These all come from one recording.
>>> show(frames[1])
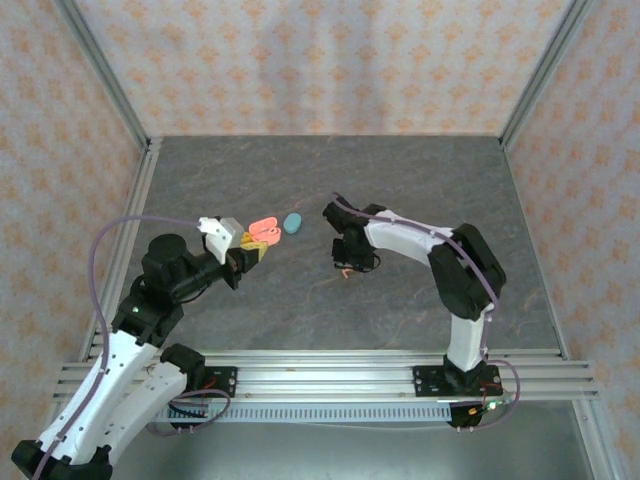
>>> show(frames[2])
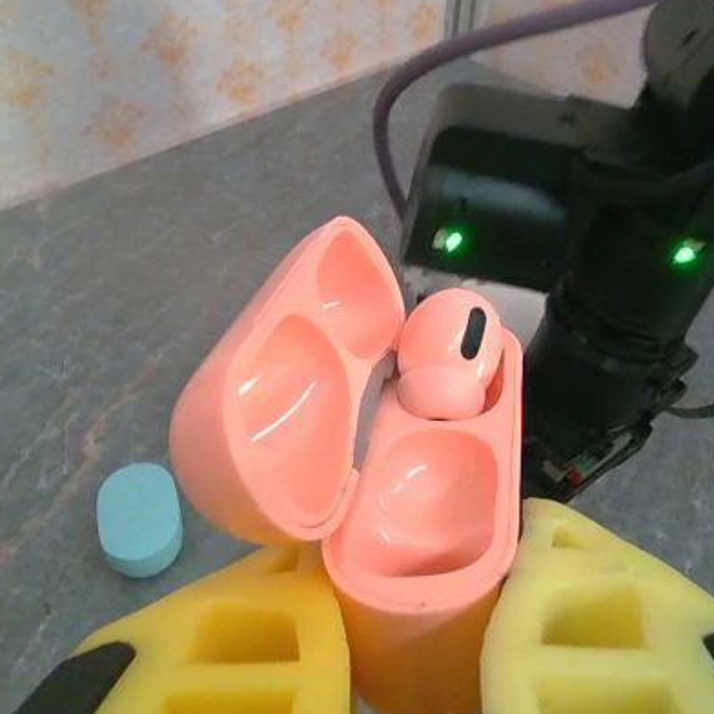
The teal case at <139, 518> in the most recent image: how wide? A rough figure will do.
0.04 metres
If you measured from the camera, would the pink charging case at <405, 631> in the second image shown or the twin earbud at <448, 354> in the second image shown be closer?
The pink charging case
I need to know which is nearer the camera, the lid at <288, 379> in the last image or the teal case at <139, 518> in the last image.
The lid
